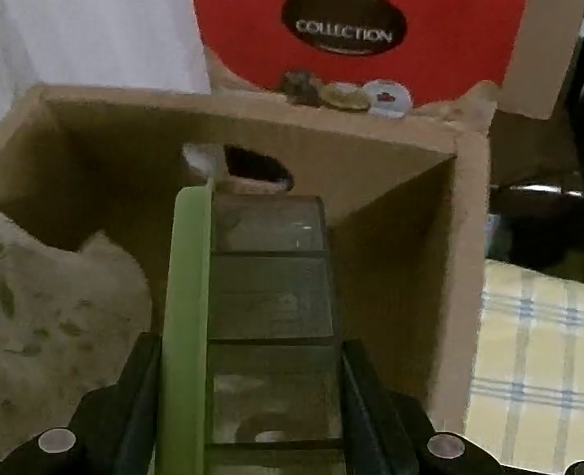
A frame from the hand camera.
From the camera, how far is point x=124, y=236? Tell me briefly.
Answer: In this image, the depth of point x=124, y=236 is roughly 28.9 cm.
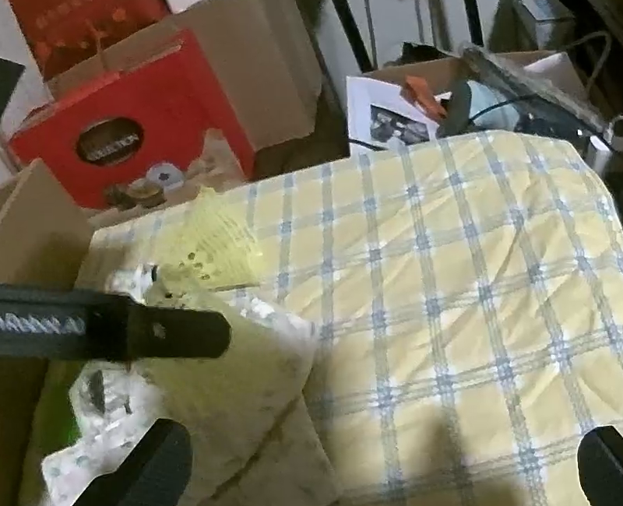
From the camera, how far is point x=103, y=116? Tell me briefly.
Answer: In this image, the depth of point x=103, y=116 is roughly 60.0 cm.
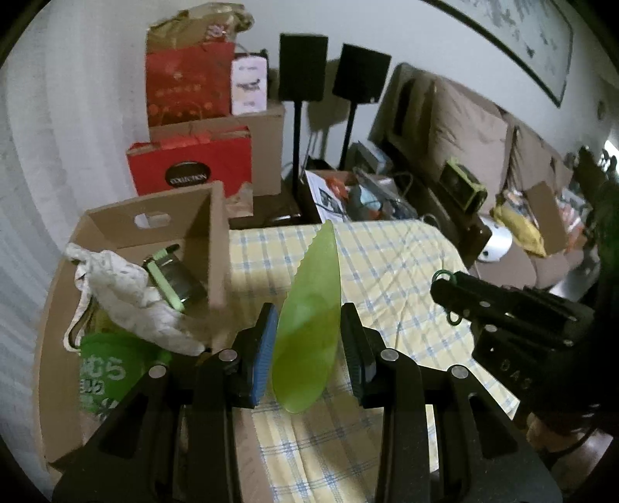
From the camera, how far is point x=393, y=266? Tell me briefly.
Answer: In this image, the depth of point x=393, y=266 is roughly 35.3 cm.
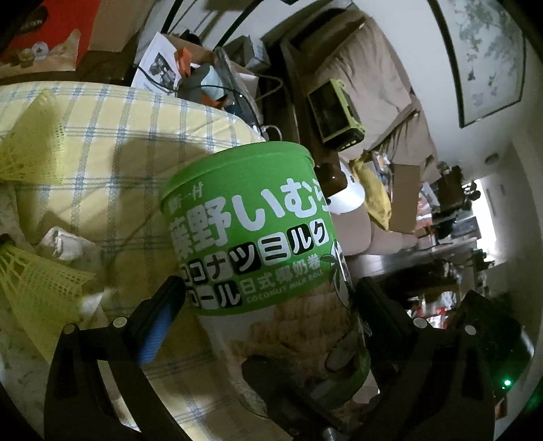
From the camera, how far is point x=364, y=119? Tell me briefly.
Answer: In this image, the depth of point x=364, y=119 is roughly 72.4 cm.
